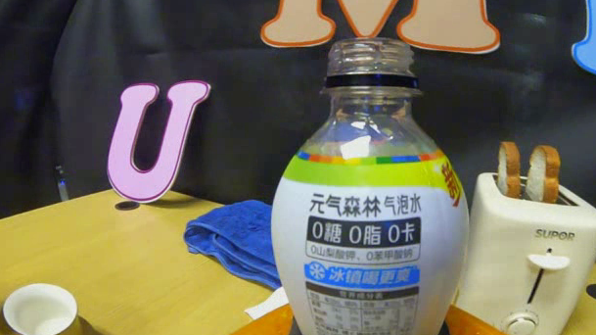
**Question:** Order the spot at (185, 98) and the spot at (468, 25) by distance to the camera: which is closest? Reply in plain English.
**Answer:** Of the two, the spot at (185, 98) and the spot at (468, 25), the one nearest the camera is the spot at (468, 25).

**Question:** Find the difference in distance from the camera, the spot at (181, 250) versus the spot at (206, 322). [centimetres] Reply in plain English.
**Answer:** The additional distance from the camera to the spot at (181, 250), beyond the spot at (206, 322), is 17.7 cm.

**Question:** Compared with the spot at (486, 64), is the spot at (310, 121) closer to the camera? (yes/no)
**Answer:** no

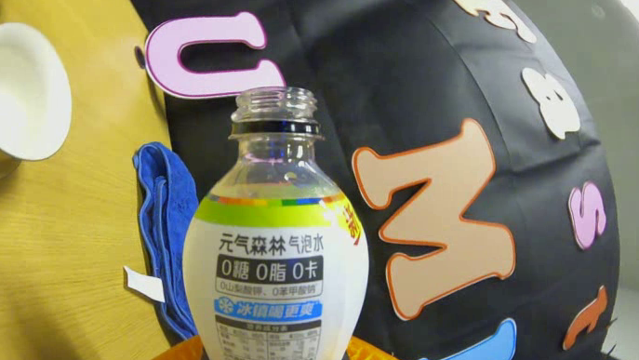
**Question:** Order the spot at (132, 31) and the spot at (158, 219) by distance to the camera: which is closest? Reply in plain English.
**Answer:** Of the two, the spot at (132, 31) and the spot at (158, 219), the one nearest the camera is the spot at (158, 219).

**Question:** Find the difference in distance from the camera, the spot at (430, 111) versus the spot at (373, 301). [centimetres] Reply in plain English.
**Answer:** The additional distance from the camera to the spot at (430, 111), beyond the spot at (373, 301), is 9.5 cm.

**Question:** Compared with the spot at (379, 54), is the spot at (495, 244) closer to the camera? (yes/no)
**Answer:** yes

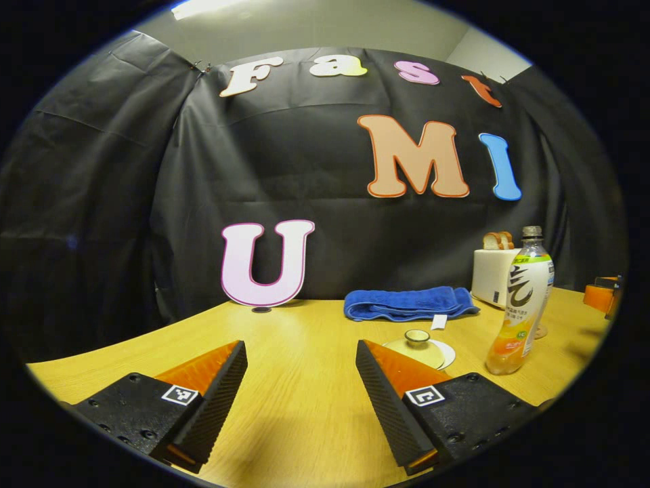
**Question:** Order the spot at (136, 334) and the spot at (269, 92) by distance to the camera: which is closest? Reply in plain English.
**Answer:** Of the two, the spot at (136, 334) and the spot at (269, 92), the one nearest the camera is the spot at (136, 334).

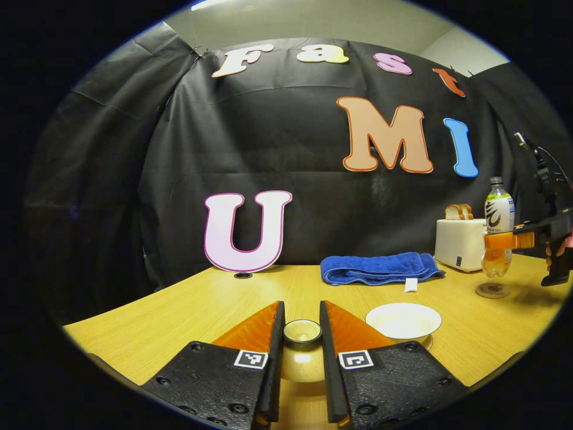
**Question:** Order the spot at (439, 143) and the spot at (354, 273) by distance to the camera: which is closest? Reply in plain English.
**Answer:** Of the two, the spot at (439, 143) and the spot at (354, 273), the one nearest the camera is the spot at (354, 273).

